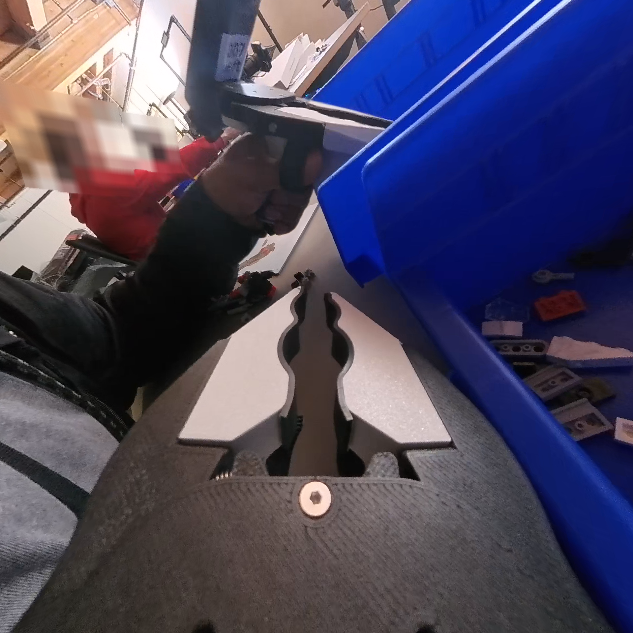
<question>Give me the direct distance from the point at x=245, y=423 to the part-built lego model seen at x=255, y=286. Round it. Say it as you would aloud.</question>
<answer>Ten inches</answer>
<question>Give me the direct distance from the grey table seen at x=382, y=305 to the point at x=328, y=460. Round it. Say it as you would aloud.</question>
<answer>Four inches</answer>
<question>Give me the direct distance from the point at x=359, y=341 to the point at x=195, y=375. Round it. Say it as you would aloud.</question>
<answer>Two inches</answer>
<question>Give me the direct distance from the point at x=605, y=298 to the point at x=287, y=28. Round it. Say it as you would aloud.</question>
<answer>Two hundred inches</answer>
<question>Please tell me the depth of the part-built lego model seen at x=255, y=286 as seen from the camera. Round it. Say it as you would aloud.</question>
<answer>Twelve inches</answer>
